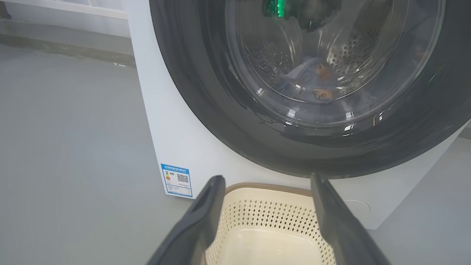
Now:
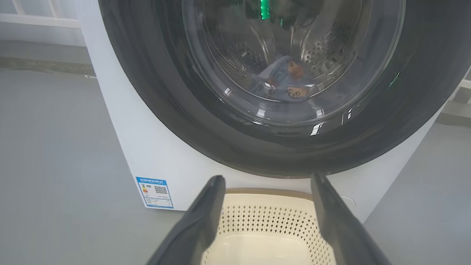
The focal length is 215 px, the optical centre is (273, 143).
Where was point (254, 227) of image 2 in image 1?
[268, 223]
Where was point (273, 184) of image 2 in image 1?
[290, 182]
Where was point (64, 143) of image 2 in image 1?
[92, 126]
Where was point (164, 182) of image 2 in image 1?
[187, 171]
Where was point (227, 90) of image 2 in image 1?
[260, 90]
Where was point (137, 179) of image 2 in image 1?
[162, 166]
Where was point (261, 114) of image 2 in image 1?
[292, 114]
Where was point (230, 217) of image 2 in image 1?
[246, 210]
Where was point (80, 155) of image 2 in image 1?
[107, 139]
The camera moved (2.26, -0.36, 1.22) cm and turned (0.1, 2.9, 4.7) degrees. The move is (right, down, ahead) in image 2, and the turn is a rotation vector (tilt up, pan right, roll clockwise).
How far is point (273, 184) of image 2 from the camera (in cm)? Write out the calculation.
Same point in image 1: (290, 182)
Lens distortion: small
With the camera's turn undone = (290, 182) rotated by (-0.1, -2.9, -4.7) degrees = (282, 181)
Disparity in x = 282 - 273 = 9 px, too small to triangulate
Depth by eye ~ 47.4 cm
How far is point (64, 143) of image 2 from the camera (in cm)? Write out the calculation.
Same point in image 1: (92, 126)
Lens distortion: too large to triangulate
Depth by eye ~ 67.4 cm
